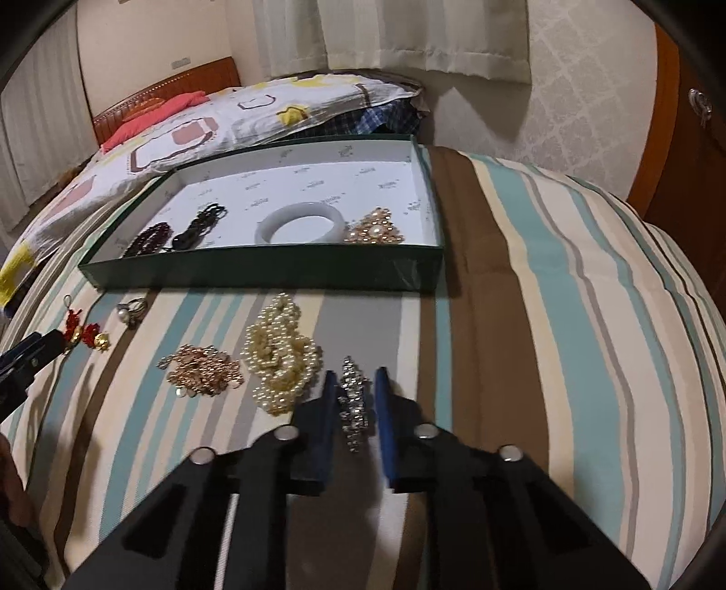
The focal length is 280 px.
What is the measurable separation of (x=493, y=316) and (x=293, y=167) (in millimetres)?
281

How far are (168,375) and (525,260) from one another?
0.25 metres

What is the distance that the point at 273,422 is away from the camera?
120mm

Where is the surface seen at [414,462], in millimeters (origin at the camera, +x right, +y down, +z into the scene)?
(16, 41, 66)

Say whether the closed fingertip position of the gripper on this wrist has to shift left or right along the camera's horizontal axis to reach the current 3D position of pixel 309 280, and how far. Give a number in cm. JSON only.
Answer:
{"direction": "left", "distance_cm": 2.8}

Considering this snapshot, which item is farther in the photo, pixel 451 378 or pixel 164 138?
pixel 164 138

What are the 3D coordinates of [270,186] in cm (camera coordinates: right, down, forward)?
(-9.1, -13.5, 27.2)

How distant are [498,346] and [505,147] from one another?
797 millimetres

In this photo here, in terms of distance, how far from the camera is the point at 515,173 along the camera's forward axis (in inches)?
10.26

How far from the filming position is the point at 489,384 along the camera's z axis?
4.83 inches

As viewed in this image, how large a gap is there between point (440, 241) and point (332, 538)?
0.15 m

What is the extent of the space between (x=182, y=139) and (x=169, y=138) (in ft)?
0.19

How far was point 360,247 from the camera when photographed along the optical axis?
139 millimetres

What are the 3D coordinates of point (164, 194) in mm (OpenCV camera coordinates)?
(-262, -162, 293)

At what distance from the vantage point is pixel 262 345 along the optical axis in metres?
0.13

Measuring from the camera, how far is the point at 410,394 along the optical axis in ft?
0.41

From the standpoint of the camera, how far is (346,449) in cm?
11.1

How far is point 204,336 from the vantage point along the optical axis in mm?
154

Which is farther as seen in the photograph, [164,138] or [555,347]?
[164,138]

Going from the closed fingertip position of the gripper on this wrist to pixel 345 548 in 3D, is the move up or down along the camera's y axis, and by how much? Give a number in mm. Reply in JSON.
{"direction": "down", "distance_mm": 59}

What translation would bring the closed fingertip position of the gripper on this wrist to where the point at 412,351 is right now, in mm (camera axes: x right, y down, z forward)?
(29, -16, 10)

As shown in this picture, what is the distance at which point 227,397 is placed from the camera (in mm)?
129

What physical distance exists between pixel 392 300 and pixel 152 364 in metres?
0.16

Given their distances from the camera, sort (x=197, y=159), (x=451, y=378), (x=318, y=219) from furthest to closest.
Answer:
(x=197, y=159) → (x=318, y=219) → (x=451, y=378)

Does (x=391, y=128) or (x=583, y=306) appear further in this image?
(x=391, y=128)

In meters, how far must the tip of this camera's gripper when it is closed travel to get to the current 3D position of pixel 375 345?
0.03

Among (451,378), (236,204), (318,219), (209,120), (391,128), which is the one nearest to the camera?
(451,378)
